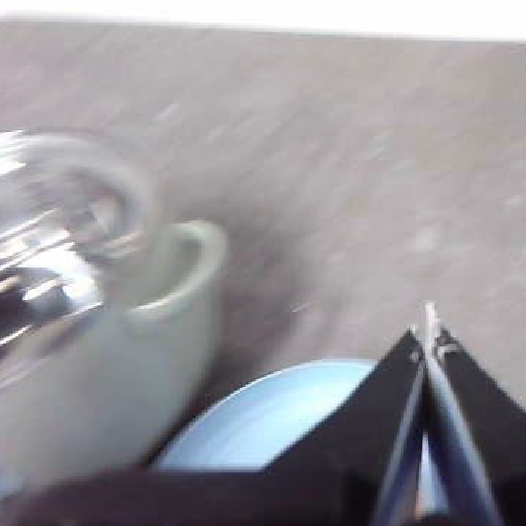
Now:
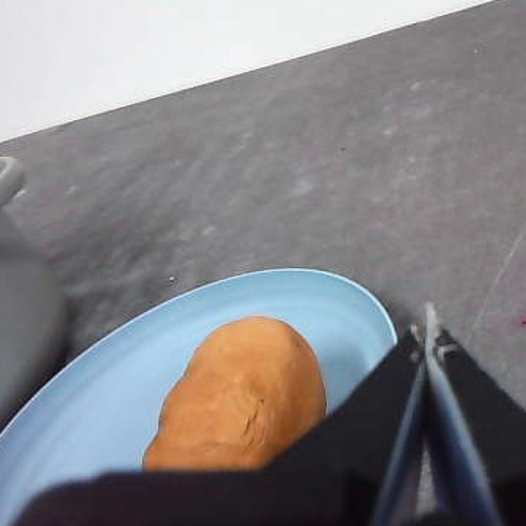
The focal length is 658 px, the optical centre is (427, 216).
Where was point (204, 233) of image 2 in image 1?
[332, 260]
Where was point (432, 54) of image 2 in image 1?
out of view
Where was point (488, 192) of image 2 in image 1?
out of view
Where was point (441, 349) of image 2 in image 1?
on the gripper
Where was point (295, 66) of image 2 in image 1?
[436, 51]
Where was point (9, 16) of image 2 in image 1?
out of view
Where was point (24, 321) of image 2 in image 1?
[194, 361]
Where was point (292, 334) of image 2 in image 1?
hidden
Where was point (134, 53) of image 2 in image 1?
out of view
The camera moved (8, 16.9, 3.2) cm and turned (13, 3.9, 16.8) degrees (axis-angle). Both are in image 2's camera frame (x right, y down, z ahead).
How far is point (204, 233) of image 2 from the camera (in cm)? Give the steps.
Match in image 1: (332, 260)
Lens distortion: small
Without the rotation = (332, 260) rotated by (-13, -3.9, -16.8) degrees = (321, 449)
Shift in y = 449 - 233 = 216 px
Pixels from centre = 449 - 216 = 233 px
Depth = (focal length * move down - pixels from centre * move ahead) / shift = (658 * 16.9 - 233 * 3.2) / 216 = (11120.2 - 745.6) / 216 = 10374.6 / 216 = 48.0 cm
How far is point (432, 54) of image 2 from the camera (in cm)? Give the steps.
Match in image 1: out of view, so can't triangulate
Estimated depth ~ 65.5 cm
